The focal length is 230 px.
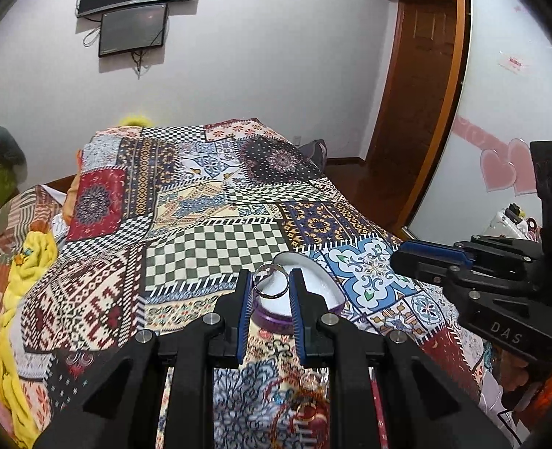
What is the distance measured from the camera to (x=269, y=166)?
70.0 centimetres

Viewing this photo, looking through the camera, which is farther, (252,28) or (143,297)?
(252,28)

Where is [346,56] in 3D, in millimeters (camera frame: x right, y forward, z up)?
(594, 1410, 1381)

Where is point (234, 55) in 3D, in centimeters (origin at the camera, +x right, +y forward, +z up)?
(-25.8, 111.3, 106.9)

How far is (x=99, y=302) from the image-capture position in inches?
7.83

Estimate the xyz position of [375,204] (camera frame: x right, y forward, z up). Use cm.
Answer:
(83.0, 173.6, 15.9)

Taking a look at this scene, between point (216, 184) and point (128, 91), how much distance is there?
1.089 meters

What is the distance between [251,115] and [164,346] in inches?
63.94

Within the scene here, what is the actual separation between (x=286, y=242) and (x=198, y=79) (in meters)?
1.307

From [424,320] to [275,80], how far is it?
161.1 centimetres

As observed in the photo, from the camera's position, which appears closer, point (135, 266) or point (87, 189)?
point (135, 266)

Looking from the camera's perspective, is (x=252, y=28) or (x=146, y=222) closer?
(x=146, y=222)

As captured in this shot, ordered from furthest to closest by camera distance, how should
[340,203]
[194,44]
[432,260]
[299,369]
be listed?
[194,44], [340,203], [299,369], [432,260]

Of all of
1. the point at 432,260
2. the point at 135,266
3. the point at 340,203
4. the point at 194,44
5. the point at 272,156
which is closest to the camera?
the point at 432,260

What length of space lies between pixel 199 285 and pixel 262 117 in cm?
151.5

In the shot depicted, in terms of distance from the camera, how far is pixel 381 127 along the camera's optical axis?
185.6 centimetres

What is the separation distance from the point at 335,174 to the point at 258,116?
36.33 inches

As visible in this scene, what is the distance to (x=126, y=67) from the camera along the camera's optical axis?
837mm

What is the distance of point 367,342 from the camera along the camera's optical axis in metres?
0.068

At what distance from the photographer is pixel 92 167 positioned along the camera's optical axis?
17.70 inches

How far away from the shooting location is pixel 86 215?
41.2 centimetres

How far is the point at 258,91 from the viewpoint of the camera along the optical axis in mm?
1358

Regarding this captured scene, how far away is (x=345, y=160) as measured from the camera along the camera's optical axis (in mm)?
2176
